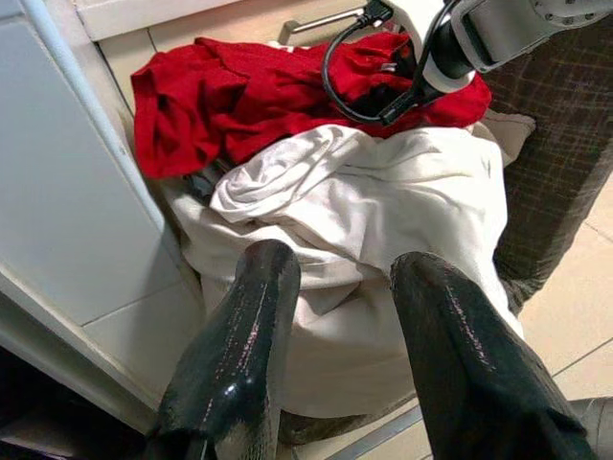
distance camera to pixel (371, 264) = 31.9 cm
the white garment at (383, 220) depth estimate = 32.1 cm
sensor-to-pixel (82, 357) distance = 44.1 cm
Euclidean the white garment at (383, 220)–pixel (172, 284) = 25.1 cm
distance from camera to pixel (198, 200) = 36.1 cm
direct distance pixel (82, 357)–pixel (371, 264) = 35.1 cm
sensor-to-pixel (129, 381) distance = 50.7 cm
pixel (172, 284)/pixel (15, 109) farther from lens = Pixel (172, 284)
